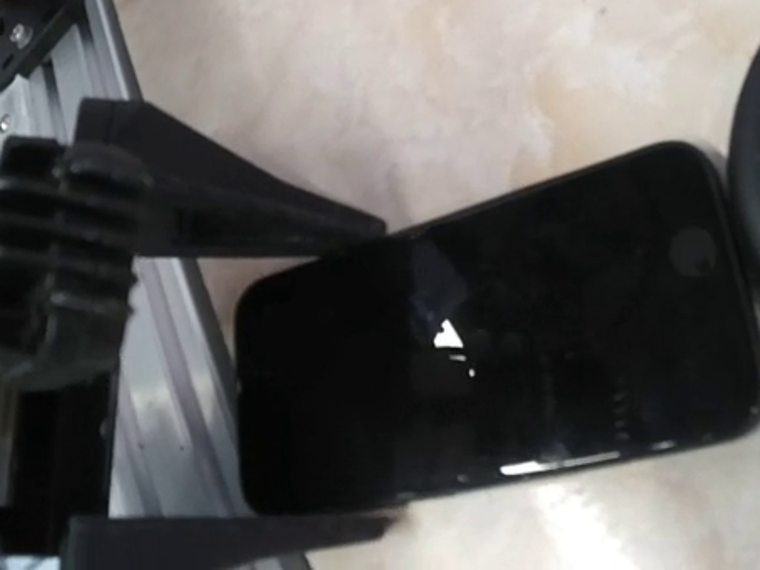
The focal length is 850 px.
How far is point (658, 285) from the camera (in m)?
0.185
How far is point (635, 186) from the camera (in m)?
0.196
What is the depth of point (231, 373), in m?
0.266
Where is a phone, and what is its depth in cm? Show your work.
Pixel: (562, 326)
Endpoints: (460, 212), (515, 479)
Apparent span = sqrt((515 - 460)**2 + (479 - 212)**2) = 273 px
True span ~ 6.9 cm
Depth = focal length * true span / apparent span = 850 * 6.9 / 273 = 21.5 cm
